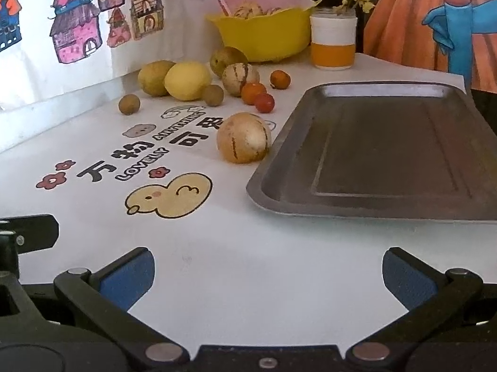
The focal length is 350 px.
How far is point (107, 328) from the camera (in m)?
0.059
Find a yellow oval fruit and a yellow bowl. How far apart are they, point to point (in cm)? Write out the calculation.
Yellow oval fruit: pixel (187, 79), depth ≈ 44.1 cm
Yellow bowl: pixel (281, 35), depth ≈ 58.8 cm
Difference across the image ≈ 17.2 cm
Depth difference = 58.8 − 44.1 = 14.7 cm
Straight-line distance = √(difference across the image² + depth difference²) = √(17.2² + 14.7²) = 22.6 cm
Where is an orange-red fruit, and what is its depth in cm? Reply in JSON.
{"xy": [249, 90], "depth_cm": 43.2}
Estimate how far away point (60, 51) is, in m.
0.380
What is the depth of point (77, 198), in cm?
25.6
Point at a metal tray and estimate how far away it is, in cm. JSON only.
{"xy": [388, 150], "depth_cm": 31.1}
